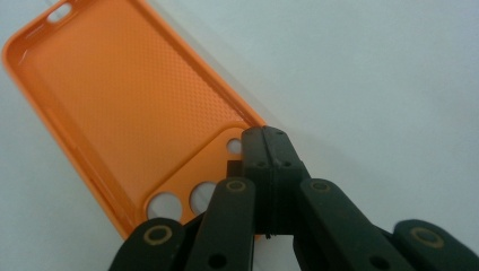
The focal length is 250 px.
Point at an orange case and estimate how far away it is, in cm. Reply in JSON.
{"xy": [144, 115], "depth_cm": 12.0}
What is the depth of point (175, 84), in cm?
12.3
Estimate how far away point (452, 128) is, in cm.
11.5
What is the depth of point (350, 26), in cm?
12.8
